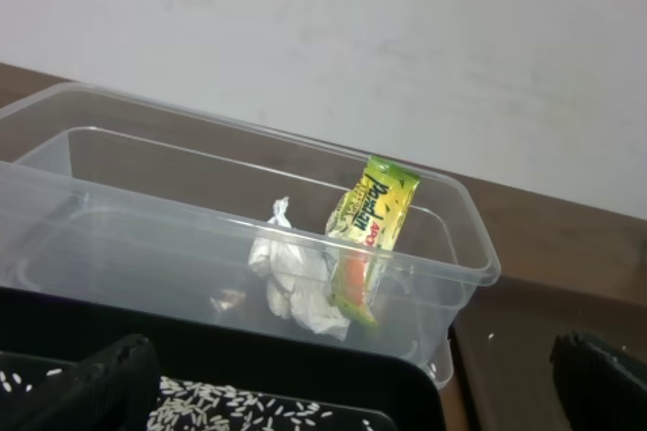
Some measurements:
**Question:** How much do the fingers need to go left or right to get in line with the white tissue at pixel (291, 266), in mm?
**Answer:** It comes to 35 mm left.

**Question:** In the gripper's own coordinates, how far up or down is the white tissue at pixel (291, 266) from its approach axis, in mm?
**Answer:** Shift 71 mm down.

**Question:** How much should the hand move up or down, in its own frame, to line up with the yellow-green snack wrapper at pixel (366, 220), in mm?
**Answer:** Go 93 mm down.

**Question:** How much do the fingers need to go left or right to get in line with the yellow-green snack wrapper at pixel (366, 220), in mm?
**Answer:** It comes to 11 mm right.

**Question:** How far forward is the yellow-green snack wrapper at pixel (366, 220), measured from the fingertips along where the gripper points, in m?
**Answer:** 0.230 m or so.

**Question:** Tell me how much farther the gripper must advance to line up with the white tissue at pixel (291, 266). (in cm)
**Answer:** About 13.6 cm along the axis.

